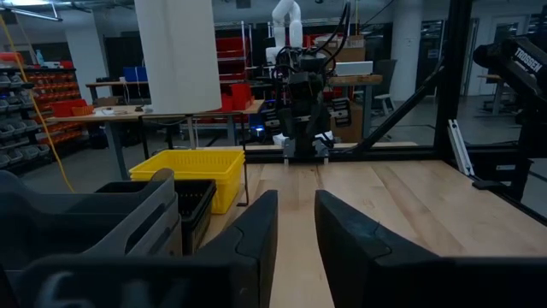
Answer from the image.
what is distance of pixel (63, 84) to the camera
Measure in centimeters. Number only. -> 380.8
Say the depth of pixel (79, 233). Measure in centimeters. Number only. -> 30.0
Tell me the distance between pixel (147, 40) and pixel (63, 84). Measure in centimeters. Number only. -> 424.3
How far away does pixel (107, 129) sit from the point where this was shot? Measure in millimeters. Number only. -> 2863
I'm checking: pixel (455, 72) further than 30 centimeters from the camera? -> Yes
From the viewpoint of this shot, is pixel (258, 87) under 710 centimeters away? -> Yes
